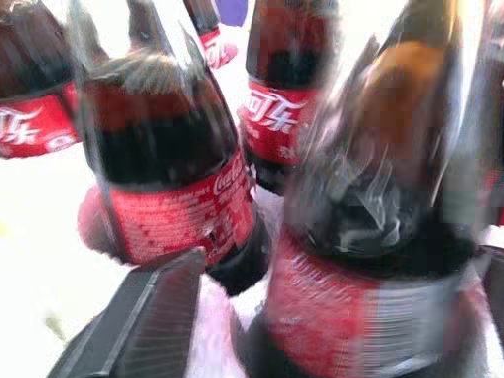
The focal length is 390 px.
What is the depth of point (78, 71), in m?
0.113
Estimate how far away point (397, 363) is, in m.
0.095
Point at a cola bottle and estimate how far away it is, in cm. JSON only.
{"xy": [163, 153], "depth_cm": 12.0}
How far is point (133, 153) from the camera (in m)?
0.119
